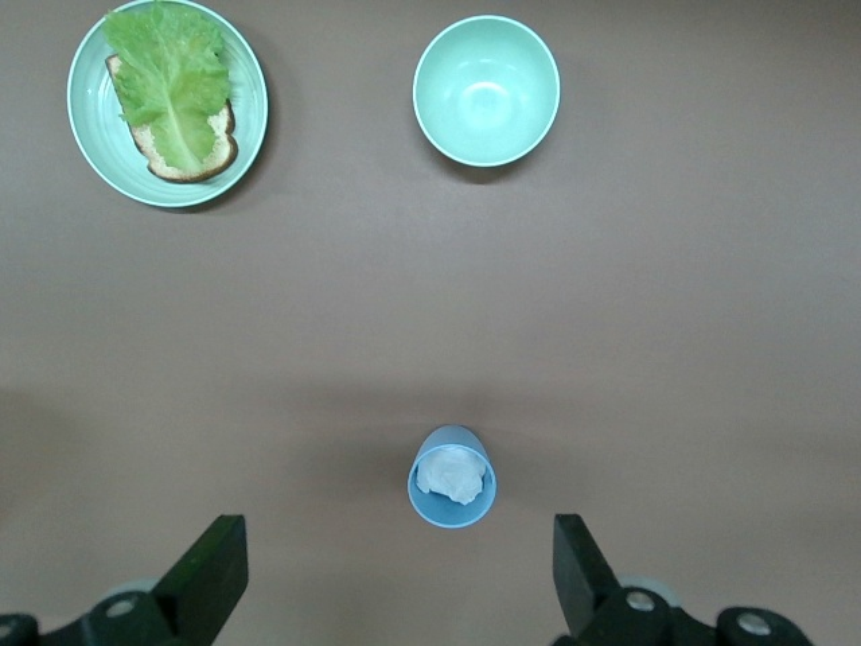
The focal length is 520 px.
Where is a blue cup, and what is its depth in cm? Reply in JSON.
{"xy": [435, 508], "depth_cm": 50.3}
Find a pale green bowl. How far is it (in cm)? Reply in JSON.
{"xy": [486, 84], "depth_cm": 51.8}
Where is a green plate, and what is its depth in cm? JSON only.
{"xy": [102, 135], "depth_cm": 53.2}
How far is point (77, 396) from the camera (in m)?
0.57
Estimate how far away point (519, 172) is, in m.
0.54
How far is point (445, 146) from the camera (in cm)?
51.2
